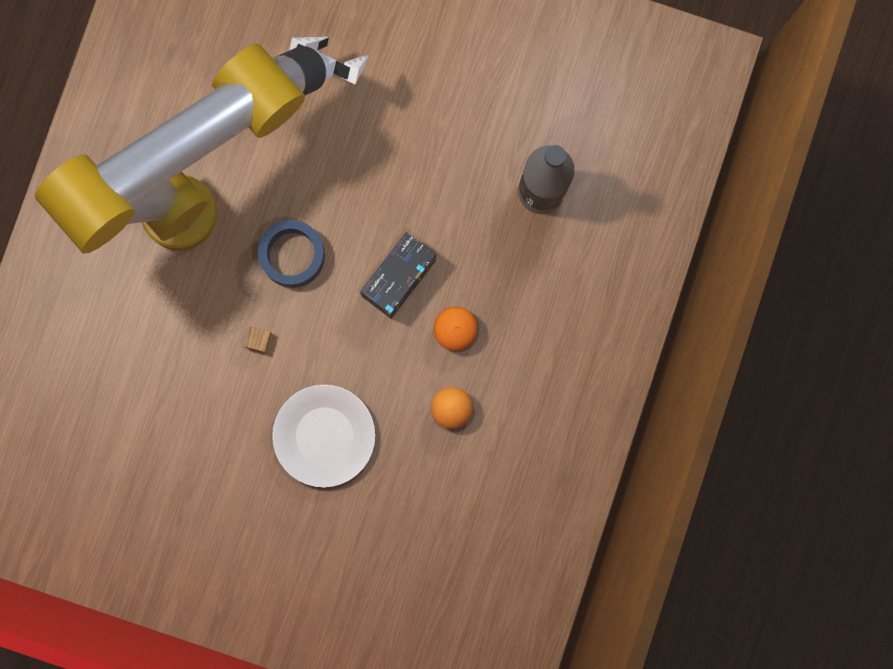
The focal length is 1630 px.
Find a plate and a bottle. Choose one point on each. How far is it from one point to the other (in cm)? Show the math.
Plate: at (324, 436), depth ≈ 262.5 cm
Bottle: at (545, 178), depth ≈ 244.4 cm
Difference across the image ≈ 52.7 cm
Depth difference = 262.5 - 244.4 = 18.1 cm
Straight-line distance = √(difference across the image² + depth difference²) = √(52.7² + 18.1²) = 55.7 cm
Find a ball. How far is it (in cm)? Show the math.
Location: (451, 407)
Opposite edges: (431, 407), (472, 407)
Apparent span = 472 - 431 = 41 px
True span ≈ 6.5 cm
Distance = focal length × true span / apparent span = 1630 × 6.5 / 41 = 258.4 cm
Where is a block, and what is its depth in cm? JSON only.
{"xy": [258, 339], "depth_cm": 260.7}
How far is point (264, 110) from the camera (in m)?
2.315
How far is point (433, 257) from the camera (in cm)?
258.3
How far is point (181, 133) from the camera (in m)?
2.263
